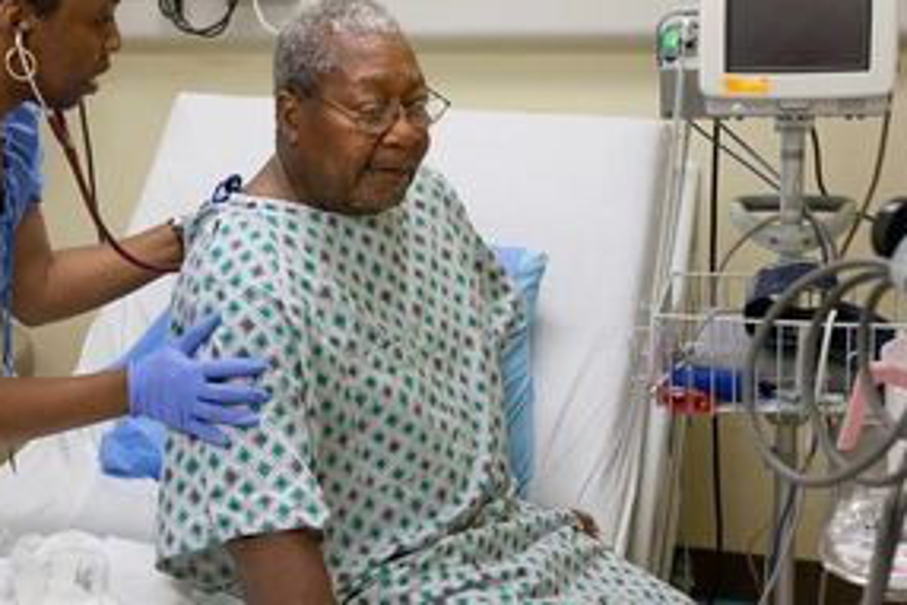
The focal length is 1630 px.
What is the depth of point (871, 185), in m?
2.443
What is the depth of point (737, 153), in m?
2.537
